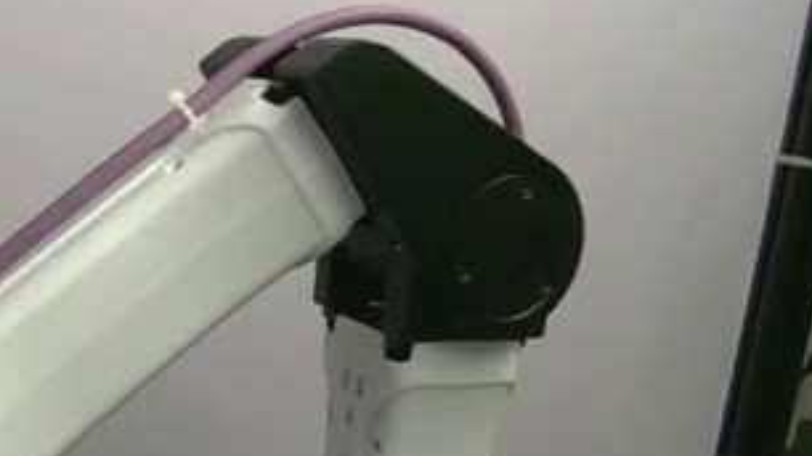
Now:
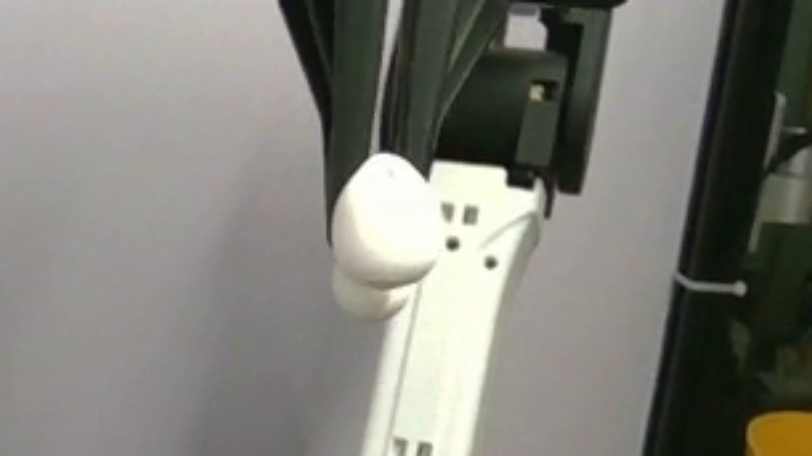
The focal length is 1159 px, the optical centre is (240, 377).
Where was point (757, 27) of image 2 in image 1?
[799, 234]
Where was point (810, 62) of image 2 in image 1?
out of view
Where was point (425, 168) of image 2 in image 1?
moved
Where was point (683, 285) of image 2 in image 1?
out of view
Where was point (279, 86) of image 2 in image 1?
hidden
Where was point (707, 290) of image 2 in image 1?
out of view
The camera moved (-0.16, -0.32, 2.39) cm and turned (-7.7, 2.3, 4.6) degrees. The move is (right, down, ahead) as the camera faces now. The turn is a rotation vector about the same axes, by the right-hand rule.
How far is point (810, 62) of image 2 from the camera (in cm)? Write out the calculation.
Same point in image 1: out of view, so can't triangulate
Estimated depth ≈ 71.4 cm
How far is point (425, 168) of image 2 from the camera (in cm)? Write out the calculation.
Same point in image 1: it moved, so can't triangulate
Estimated depth ≈ 18.4 cm
